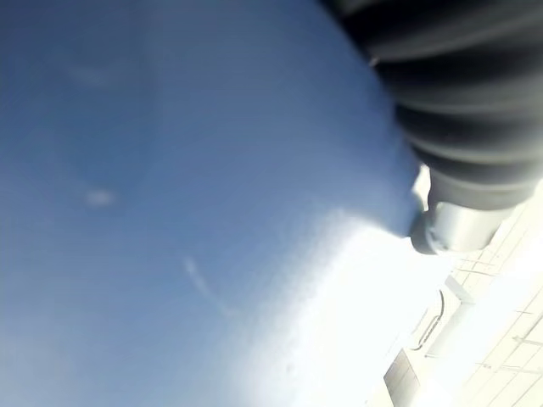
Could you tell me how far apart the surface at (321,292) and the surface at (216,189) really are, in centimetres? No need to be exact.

approximately 6 cm

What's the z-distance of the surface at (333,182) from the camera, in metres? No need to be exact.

approximately 0.08 m

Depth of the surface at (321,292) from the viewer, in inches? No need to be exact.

approximately 4 in

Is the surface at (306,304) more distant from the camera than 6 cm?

yes

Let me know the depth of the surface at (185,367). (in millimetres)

approximately 96 mm

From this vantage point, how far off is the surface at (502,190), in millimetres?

approximately 81 mm

